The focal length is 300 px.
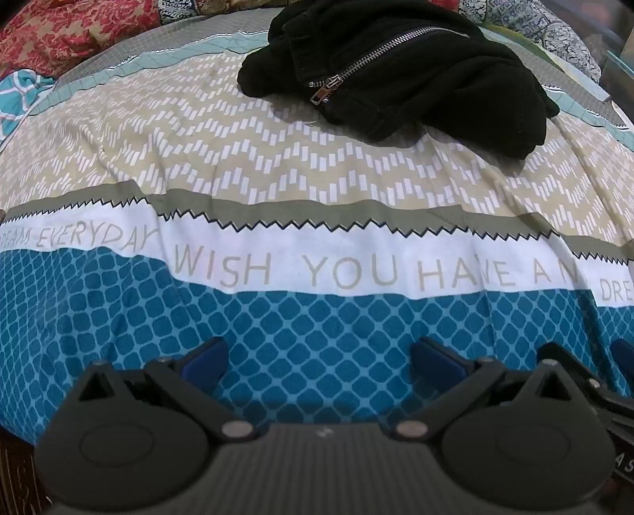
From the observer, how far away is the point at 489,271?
0.505 ft

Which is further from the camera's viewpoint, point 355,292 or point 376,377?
point 355,292

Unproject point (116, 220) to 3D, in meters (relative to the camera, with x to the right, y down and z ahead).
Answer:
(-0.140, -0.034, 0.160)

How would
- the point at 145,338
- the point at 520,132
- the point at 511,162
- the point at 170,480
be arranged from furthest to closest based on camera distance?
the point at 511,162, the point at 520,132, the point at 145,338, the point at 170,480

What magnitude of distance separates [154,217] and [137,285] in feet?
0.16

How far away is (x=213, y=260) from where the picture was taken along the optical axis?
15.4 cm

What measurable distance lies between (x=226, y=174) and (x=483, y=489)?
205 mm

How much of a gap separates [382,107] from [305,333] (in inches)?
6.51

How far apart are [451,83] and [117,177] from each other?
26.0 centimetres

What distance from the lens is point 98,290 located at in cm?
13.3

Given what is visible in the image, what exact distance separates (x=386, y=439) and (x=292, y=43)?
0.800ft

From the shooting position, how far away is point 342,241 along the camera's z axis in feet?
0.54

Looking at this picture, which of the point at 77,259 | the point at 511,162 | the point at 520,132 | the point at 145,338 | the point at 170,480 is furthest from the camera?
the point at 511,162

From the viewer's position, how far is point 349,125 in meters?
0.21

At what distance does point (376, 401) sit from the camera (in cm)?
11.9

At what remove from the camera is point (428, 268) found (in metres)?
0.16

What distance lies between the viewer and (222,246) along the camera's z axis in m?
0.16

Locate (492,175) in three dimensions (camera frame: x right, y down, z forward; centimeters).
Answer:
(12.8, -7.2, 18.8)

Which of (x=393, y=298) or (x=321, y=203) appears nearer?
(x=393, y=298)

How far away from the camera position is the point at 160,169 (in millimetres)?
184

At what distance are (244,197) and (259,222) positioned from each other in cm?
2.2

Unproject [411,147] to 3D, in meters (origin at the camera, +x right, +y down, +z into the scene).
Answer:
(0.067, -0.095, 0.205)

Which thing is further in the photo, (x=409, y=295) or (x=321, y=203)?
(x=321, y=203)
